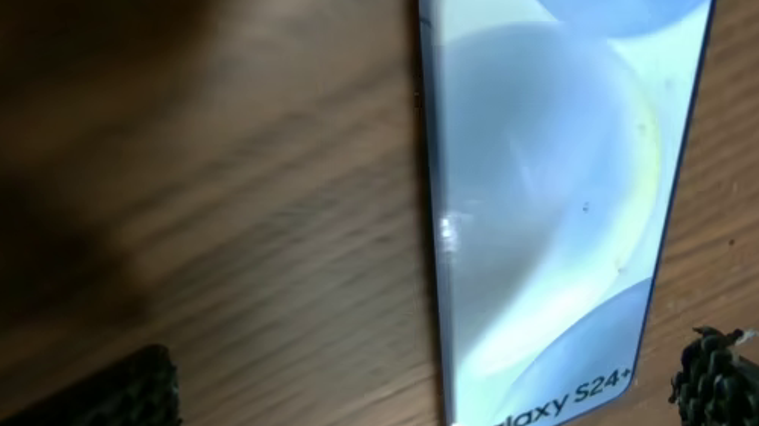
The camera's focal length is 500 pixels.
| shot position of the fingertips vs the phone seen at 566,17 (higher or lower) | lower |
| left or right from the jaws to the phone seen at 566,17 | right |
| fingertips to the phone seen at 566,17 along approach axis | 3.8 centimetres |
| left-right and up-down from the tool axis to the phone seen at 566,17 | 3.3 centimetres to the right, 6.1 centimetres up |
